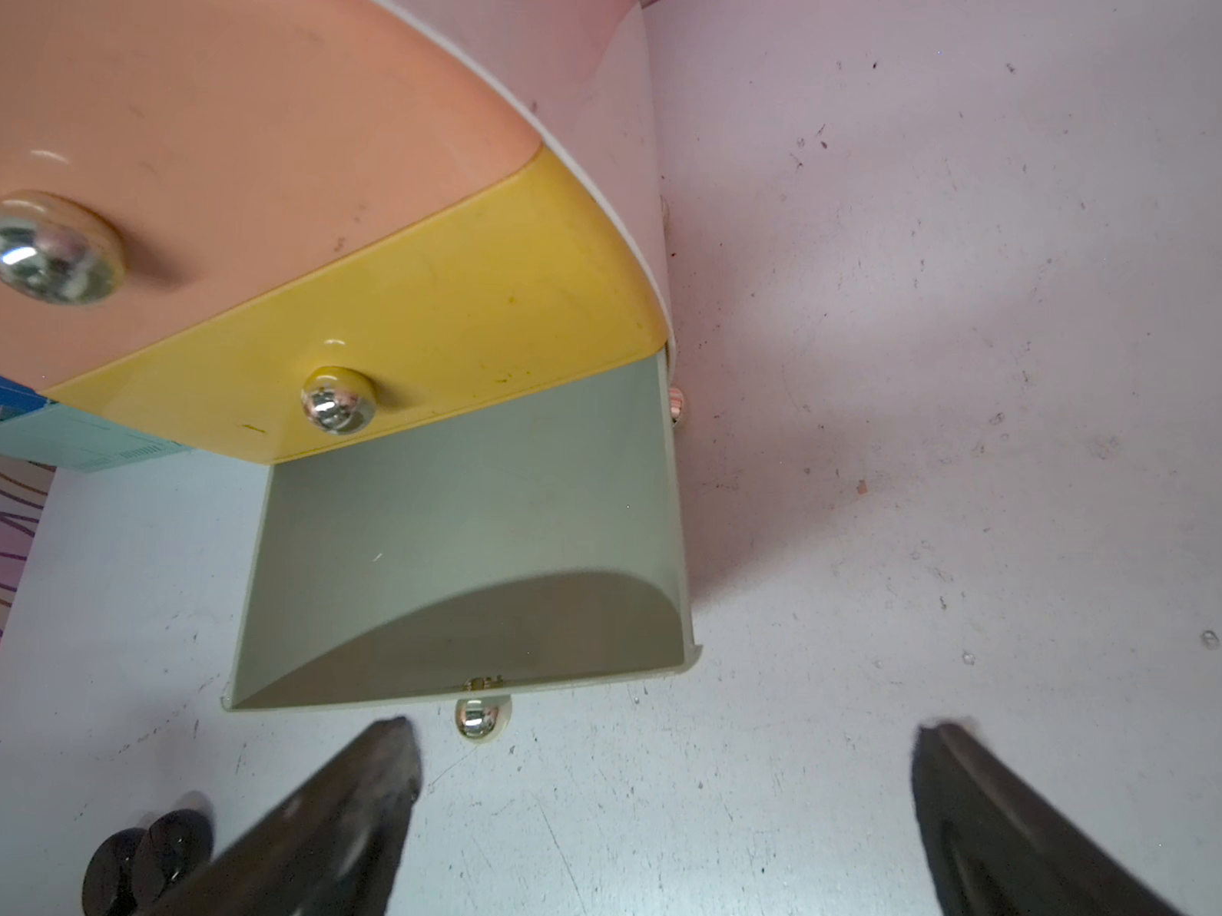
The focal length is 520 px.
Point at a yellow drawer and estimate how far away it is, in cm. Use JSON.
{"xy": [502, 299], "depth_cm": 15.6}
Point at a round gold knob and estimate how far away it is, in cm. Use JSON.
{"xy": [338, 395], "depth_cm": 18.0}
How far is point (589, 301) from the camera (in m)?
0.160
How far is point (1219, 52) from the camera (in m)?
0.241
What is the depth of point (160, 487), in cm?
46.5
